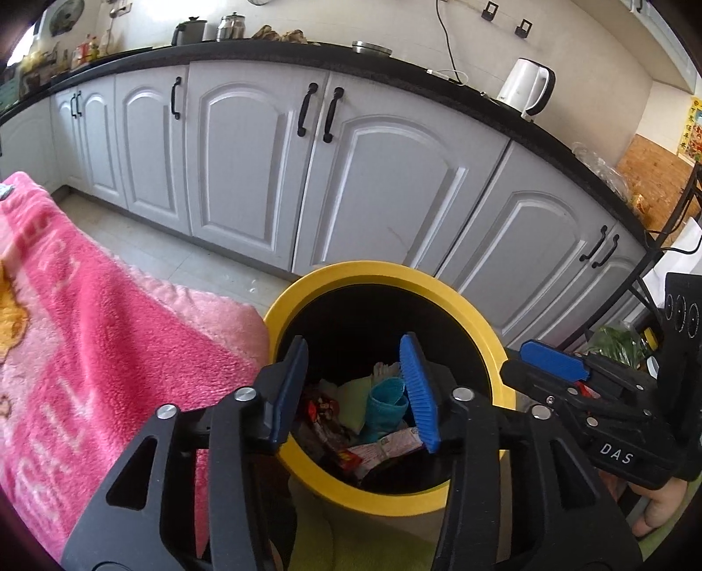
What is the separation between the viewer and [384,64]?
1.250ft

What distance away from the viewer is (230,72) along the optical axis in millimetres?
443

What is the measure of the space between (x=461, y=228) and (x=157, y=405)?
0.640 metres

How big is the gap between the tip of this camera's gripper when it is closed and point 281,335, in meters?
0.130

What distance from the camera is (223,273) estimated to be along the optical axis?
0.882 metres

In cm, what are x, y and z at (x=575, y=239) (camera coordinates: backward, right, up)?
(-51.2, 57.9, 10.2)

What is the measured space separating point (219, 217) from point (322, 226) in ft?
1.123

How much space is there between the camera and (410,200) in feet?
1.912

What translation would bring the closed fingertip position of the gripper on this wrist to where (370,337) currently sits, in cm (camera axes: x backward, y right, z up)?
(-24.5, 2.8, -4.7)

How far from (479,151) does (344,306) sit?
16.67 inches

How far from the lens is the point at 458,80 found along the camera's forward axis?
0.729 meters

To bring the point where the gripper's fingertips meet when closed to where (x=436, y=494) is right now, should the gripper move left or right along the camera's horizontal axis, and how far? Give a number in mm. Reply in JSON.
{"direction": "right", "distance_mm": 68}

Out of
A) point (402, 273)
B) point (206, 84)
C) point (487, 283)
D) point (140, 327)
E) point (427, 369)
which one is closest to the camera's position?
point (427, 369)

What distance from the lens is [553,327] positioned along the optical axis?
2.358 feet

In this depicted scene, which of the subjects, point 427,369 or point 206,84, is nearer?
point 427,369

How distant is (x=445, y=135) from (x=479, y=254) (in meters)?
0.312

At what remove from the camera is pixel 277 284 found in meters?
0.913

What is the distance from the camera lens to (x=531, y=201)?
1.627 ft

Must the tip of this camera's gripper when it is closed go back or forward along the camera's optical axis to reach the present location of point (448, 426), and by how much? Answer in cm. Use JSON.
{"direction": "back", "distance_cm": 6.4}

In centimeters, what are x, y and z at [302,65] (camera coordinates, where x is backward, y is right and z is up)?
(-42.1, -9.9, 43.9)

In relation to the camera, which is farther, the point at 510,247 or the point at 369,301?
the point at 510,247

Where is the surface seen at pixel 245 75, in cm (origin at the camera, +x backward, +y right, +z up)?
(-44.7, -23.9, 45.9)

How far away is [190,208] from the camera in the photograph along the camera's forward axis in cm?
75.0

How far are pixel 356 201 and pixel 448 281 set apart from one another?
0.329m

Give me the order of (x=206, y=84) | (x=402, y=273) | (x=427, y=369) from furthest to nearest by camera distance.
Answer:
1. (x=206, y=84)
2. (x=402, y=273)
3. (x=427, y=369)

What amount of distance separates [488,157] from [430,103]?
0.162 m
